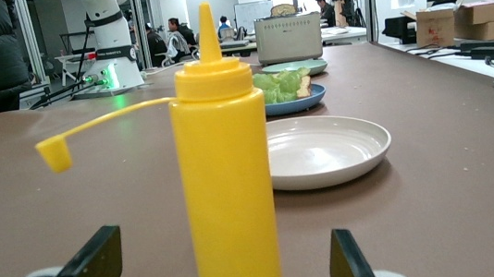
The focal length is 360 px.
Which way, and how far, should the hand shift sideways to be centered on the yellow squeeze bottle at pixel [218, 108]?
0.4 cm to the left.

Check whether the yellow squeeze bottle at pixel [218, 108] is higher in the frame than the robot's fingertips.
Yes.

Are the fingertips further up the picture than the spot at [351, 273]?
Yes.

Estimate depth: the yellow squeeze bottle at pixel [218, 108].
15.9 cm.

